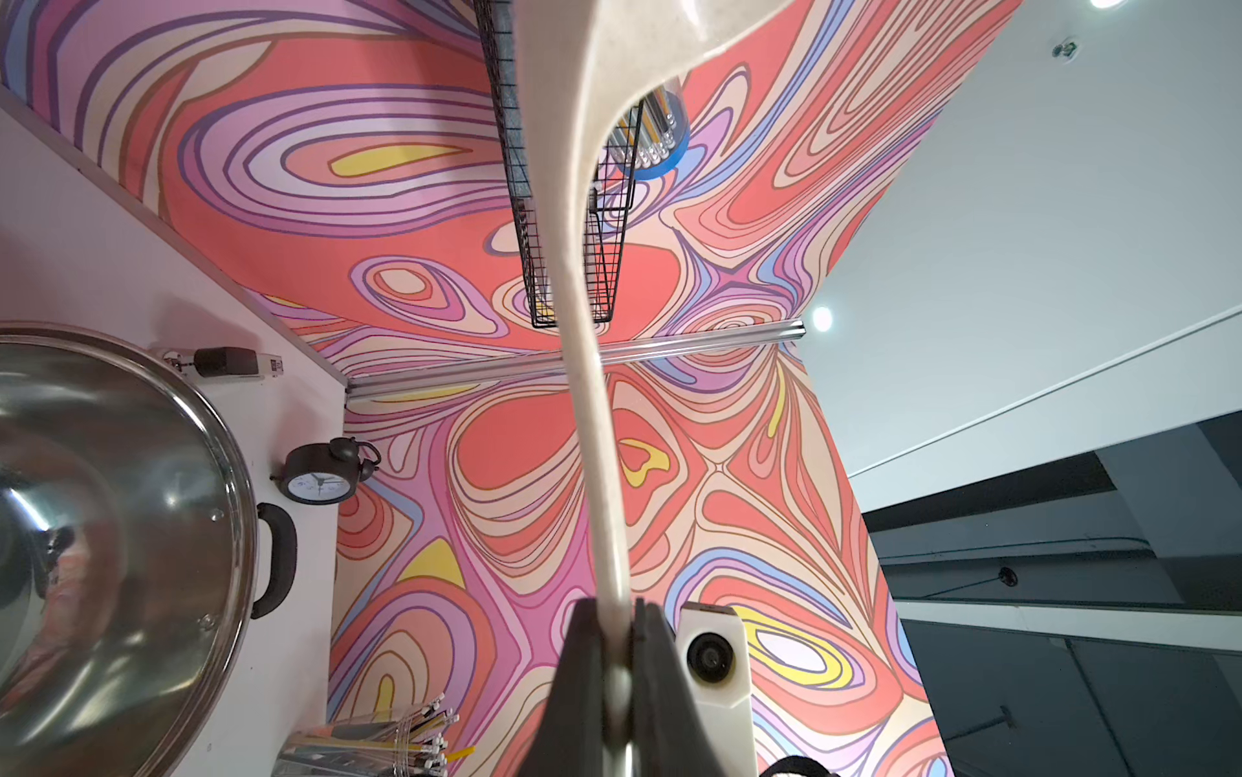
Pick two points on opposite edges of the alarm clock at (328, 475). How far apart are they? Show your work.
Real size ≈ 9.0 cm
Edges: (321, 443), (335, 503)
Size in the image = sqrt((335 - 321)^2 + (503 - 443)^2) = 62 px
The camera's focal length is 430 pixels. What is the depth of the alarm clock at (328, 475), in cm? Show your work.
Depth = focal length * real size / size in the image = 430 * 9.0 / 62 = 62.4 cm
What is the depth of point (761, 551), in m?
0.812
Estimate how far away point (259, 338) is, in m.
0.579
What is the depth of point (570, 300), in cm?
7.6
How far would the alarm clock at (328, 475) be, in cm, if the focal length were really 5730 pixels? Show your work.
Depth = focal length * real size / size in the image = 5730 * 9.0 / 62 = 831.8 cm
